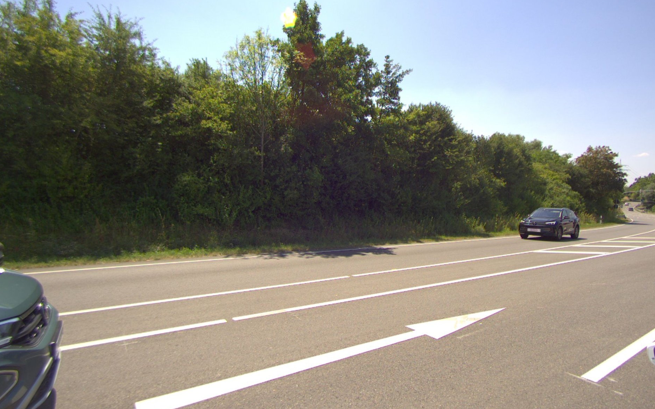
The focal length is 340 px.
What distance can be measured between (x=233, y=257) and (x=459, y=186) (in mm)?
20660

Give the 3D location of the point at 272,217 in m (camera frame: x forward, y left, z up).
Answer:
(15.00, 2.38, -0.54)

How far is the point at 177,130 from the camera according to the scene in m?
12.8

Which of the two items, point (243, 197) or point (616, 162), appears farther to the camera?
point (616, 162)

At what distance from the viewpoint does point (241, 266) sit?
311 inches

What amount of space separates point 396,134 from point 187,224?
42.1 feet

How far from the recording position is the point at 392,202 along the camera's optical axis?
2009cm

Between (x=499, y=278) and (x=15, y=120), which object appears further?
(x=15, y=120)

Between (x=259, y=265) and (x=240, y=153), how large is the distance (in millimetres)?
6548

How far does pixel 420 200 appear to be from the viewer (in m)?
20.7

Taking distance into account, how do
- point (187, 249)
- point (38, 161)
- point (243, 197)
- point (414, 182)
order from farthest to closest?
point (414, 182), point (243, 197), point (38, 161), point (187, 249)

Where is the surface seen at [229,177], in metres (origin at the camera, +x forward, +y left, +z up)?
(14.25, 4.04, 1.07)

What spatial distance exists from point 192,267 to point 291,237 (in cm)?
646

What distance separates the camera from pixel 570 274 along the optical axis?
25.5ft

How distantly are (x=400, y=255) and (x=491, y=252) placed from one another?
328 centimetres

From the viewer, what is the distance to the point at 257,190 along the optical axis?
47.5 feet

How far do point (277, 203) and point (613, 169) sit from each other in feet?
177

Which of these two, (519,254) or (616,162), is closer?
(519,254)

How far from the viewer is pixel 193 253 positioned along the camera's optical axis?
9.78 meters

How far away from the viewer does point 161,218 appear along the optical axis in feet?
41.1

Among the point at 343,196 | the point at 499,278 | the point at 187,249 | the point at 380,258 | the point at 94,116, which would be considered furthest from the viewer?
the point at 343,196

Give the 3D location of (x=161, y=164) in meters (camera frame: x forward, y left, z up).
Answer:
(12.90, 6.20, 1.43)

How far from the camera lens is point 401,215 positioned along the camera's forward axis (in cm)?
2008
